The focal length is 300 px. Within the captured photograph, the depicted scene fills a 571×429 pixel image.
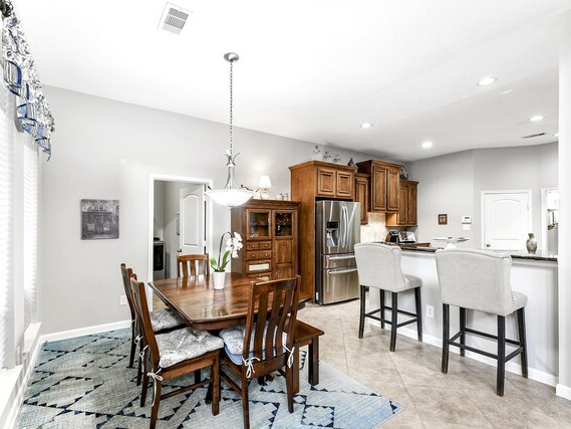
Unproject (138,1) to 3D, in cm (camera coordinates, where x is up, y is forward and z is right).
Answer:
(147, 207, -102)

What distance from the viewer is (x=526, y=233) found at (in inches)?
235

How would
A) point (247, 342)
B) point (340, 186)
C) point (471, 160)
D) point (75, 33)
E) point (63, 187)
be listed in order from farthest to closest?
point (471, 160)
point (340, 186)
point (63, 187)
point (75, 33)
point (247, 342)

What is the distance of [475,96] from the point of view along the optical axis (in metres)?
3.78

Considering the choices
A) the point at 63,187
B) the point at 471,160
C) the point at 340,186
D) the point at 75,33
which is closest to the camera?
the point at 75,33

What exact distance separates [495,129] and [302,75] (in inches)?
144

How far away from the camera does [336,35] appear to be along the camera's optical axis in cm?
250

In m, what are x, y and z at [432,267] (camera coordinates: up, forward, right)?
(-0.58, 3.36, 1.59)

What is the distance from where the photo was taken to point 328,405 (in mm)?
2204

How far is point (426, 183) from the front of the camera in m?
7.03

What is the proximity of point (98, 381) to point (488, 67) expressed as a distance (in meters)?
4.56

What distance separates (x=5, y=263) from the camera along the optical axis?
2099 mm

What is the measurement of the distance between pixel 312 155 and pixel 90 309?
4.21 meters

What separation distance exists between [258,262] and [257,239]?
34 cm

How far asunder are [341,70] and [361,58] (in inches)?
10.4

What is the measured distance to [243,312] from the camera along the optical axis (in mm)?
2010

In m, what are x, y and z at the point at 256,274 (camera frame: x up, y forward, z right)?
(-0.89, 4.49, -0.44)

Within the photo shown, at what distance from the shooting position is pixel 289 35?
2.49 meters

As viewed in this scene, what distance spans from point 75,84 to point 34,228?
5.25 feet

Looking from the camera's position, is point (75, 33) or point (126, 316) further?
point (126, 316)

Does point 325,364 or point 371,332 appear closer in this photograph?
point 325,364

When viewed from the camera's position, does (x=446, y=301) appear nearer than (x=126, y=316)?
Yes

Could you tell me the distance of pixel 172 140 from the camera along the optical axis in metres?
4.09
